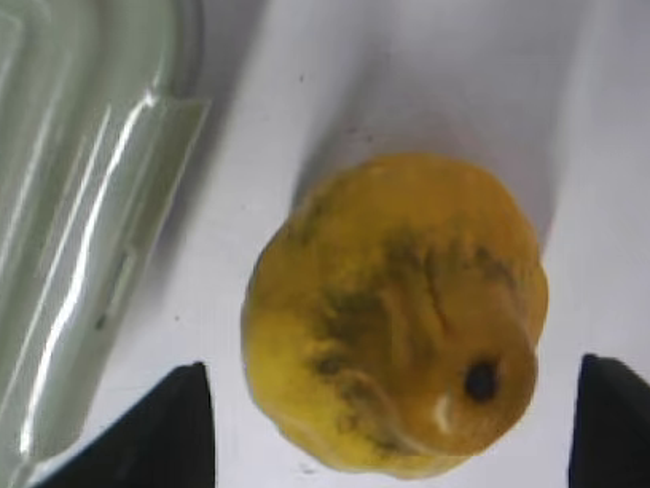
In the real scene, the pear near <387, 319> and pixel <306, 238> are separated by 3.2 centimetres, point to point.
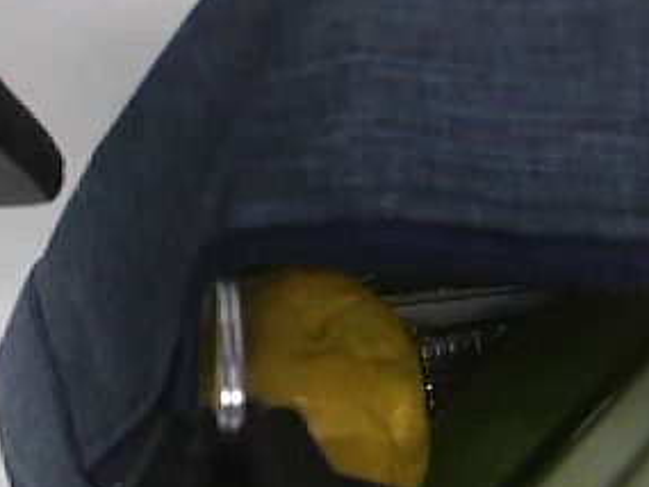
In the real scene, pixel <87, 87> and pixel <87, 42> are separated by 2.0 centimetres, point to point.
